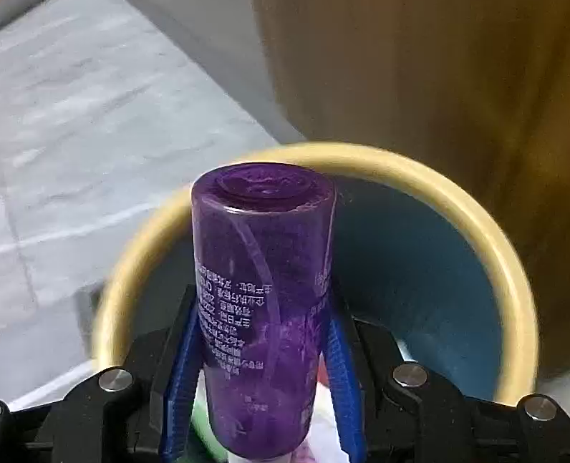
Measured from the camera, point 282,381 is 105 millimeters away.
Seen from the camera, point 172,17 lies at a depth of 727 millimeters.
The distance from point 505,320 to point 438,298 is 103 millimeters.
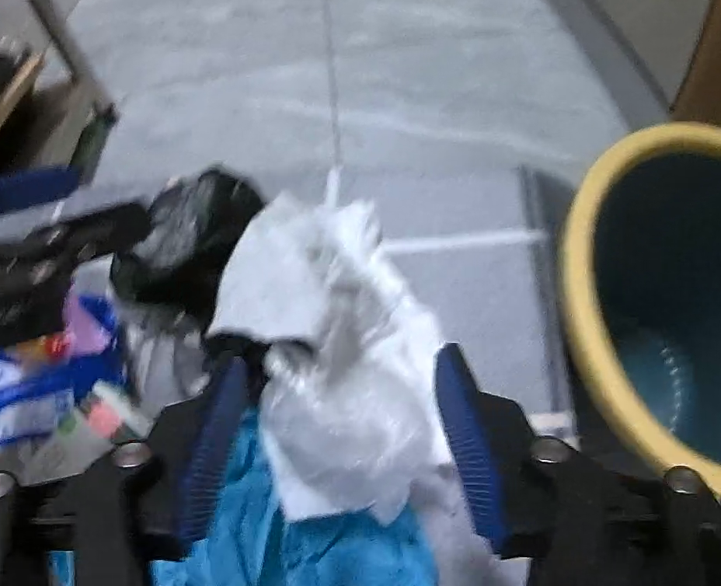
Measured from the camera, point 492,444 is 88 millimeters away.
Seen from the camera, point 540,173 lies at a depth of 326 millimeters.
The distance from point 404,478 to point 492,444 is 106 millimeters.
